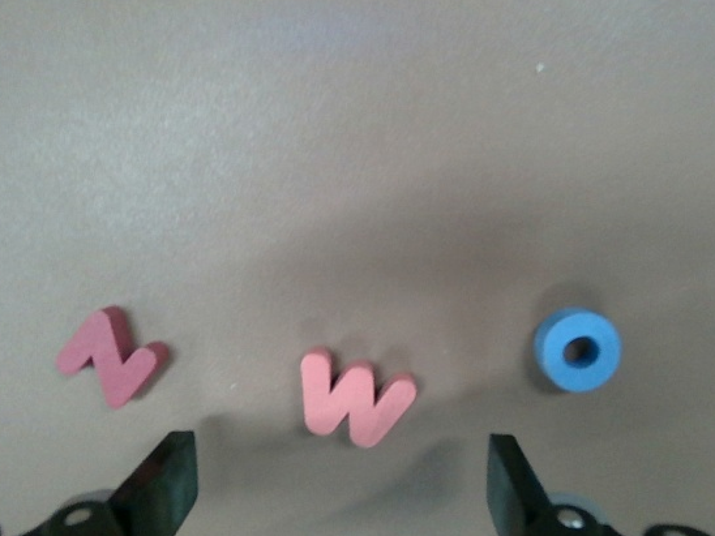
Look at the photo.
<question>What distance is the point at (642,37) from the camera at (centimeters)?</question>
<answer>About 14.7 cm</answer>
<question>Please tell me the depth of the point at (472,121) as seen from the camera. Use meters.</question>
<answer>About 0.151 m</answer>
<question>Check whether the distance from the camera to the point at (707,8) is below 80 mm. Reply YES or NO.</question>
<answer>NO</answer>
